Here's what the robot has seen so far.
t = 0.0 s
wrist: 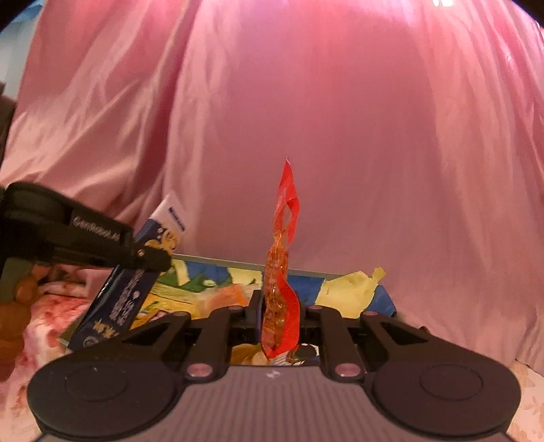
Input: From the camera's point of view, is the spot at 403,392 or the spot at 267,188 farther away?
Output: The spot at 267,188.
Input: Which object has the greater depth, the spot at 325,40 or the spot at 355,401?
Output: The spot at 325,40.
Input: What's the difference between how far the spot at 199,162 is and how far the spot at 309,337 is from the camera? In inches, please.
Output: 9.6 inches.
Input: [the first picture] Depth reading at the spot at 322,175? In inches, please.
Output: 14.8 inches.
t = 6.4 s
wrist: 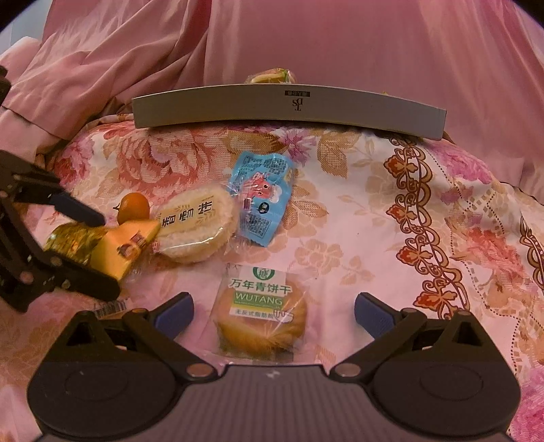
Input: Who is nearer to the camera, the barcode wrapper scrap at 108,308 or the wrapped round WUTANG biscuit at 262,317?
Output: The wrapped round WUTANG biscuit.
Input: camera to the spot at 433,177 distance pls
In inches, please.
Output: 8.0 inches.
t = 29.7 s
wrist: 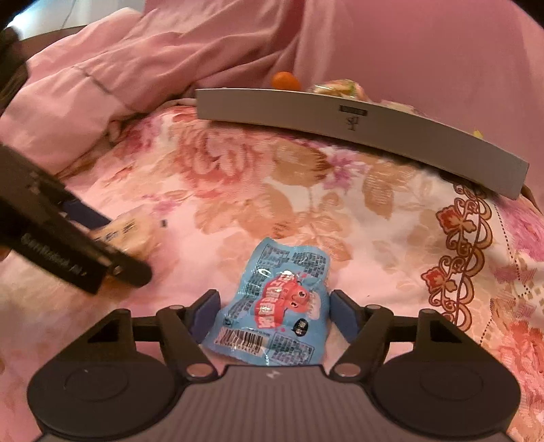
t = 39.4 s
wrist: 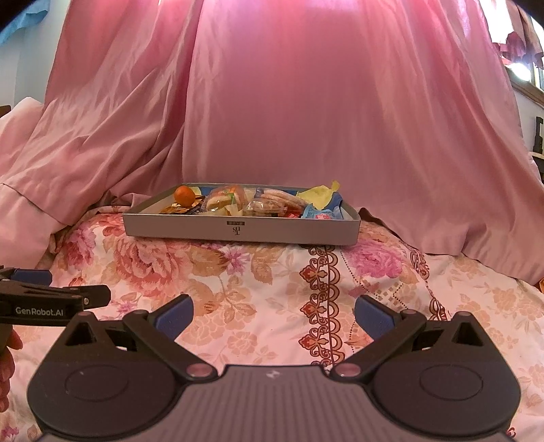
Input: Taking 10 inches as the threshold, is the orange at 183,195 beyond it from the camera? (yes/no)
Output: Yes.
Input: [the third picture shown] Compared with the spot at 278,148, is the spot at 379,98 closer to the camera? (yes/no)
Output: No.
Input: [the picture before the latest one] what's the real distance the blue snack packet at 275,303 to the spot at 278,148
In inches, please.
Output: 6.1 inches.
